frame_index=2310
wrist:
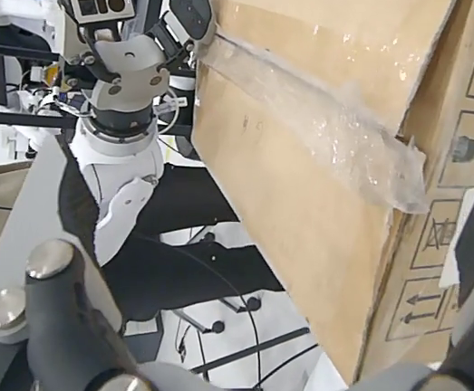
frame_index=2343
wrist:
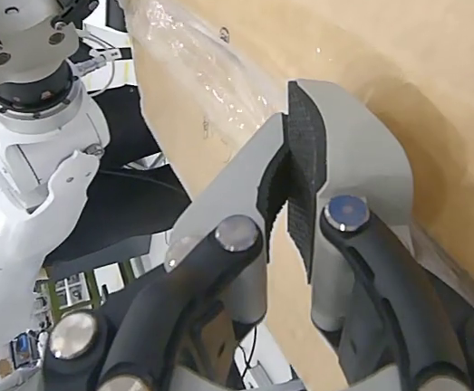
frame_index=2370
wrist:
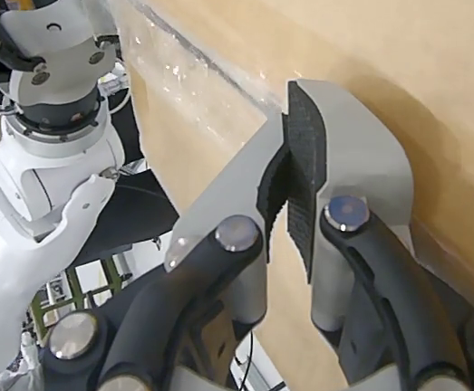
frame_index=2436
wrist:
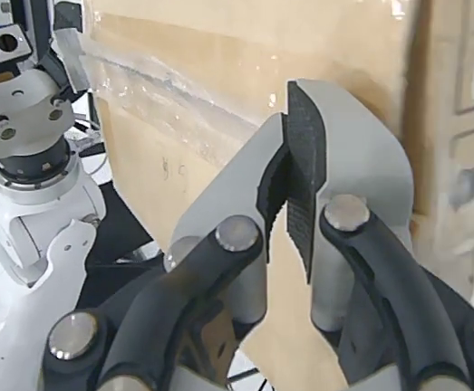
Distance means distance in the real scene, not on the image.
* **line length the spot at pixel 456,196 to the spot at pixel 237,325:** 7.3 centimeters
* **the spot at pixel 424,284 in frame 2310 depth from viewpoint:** 19.1 centimeters
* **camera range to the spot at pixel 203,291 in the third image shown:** 8.1 centimeters
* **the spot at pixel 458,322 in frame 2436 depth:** 7.0 centimeters
